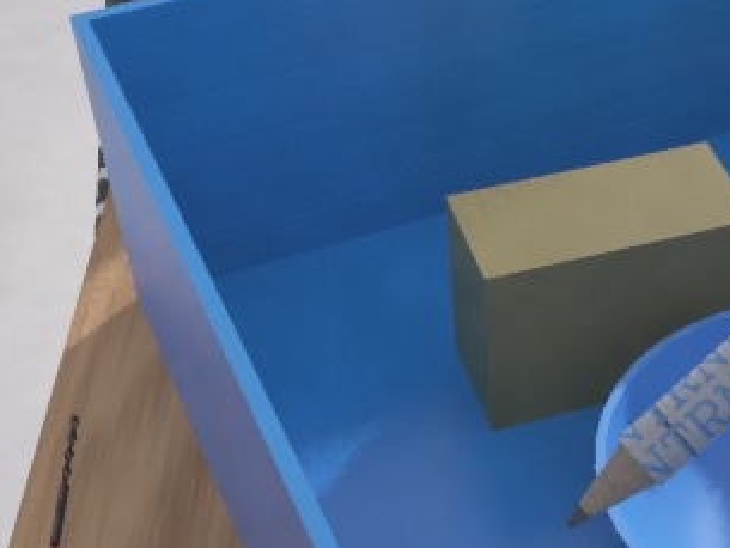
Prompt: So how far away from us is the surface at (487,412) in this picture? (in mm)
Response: 560

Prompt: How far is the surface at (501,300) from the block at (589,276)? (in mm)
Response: 30

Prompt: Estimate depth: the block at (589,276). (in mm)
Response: 525

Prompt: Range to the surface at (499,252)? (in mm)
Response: 525

